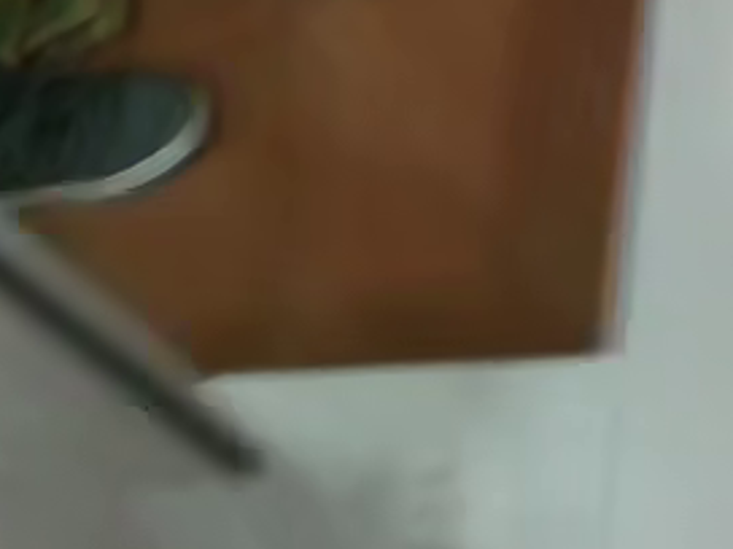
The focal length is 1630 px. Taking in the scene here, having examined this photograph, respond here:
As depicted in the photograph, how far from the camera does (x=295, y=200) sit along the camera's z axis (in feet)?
1.895

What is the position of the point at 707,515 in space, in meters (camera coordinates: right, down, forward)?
(0.073, 0.052, 0.347)

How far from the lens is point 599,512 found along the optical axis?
362 mm

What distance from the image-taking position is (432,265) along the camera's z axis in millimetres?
538

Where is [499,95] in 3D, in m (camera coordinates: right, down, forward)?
(0.045, -0.061, 0.559)

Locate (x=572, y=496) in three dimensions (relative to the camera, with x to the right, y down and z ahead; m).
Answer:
(0.047, 0.050, 0.368)

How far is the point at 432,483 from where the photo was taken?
1.263ft

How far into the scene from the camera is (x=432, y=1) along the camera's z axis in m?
0.593

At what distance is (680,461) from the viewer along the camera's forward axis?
1.167ft

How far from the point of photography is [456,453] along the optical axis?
0.386 m

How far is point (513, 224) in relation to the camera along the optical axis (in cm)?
53.4

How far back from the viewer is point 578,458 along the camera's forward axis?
0.372 meters

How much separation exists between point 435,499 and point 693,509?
64 millimetres
